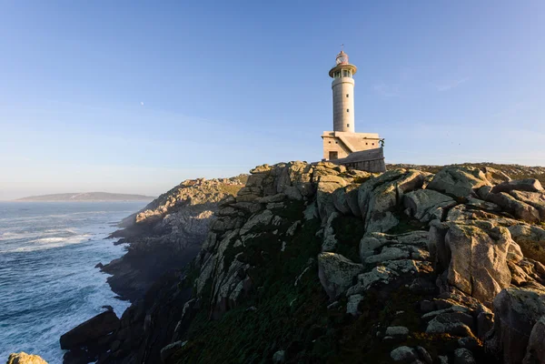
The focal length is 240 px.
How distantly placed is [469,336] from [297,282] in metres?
11.9

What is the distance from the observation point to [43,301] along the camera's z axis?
45.7 m

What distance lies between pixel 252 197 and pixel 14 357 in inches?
1107

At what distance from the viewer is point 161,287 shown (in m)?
42.6

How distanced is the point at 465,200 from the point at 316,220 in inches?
521

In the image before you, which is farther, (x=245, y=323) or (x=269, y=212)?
(x=269, y=212)

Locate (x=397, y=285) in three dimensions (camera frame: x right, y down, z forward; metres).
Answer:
(5.82, 4.80, 11.37)

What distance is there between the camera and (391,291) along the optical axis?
36.7ft

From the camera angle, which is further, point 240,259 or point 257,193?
point 257,193

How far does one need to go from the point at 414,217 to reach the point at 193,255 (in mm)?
62072

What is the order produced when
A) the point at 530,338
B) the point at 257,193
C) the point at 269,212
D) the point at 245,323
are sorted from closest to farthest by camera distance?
the point at 530,338
the point at 245,323
the point at 269,212
the point at 257,193

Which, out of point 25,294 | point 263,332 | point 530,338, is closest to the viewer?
point 530,338

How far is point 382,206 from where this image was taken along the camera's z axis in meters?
18.4

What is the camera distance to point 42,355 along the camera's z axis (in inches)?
1244

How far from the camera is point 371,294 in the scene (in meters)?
11.4

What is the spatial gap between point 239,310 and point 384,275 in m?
14.5

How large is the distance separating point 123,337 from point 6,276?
50.0 m

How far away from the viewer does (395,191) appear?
62.2 feet

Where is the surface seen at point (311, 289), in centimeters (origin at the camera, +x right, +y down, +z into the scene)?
(262, 729, 1653)

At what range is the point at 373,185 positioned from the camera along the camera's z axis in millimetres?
20938

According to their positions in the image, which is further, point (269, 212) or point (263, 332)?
point (269, 212)

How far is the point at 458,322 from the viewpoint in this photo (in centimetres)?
859

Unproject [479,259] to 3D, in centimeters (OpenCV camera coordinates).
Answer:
(852, 320, 1006)
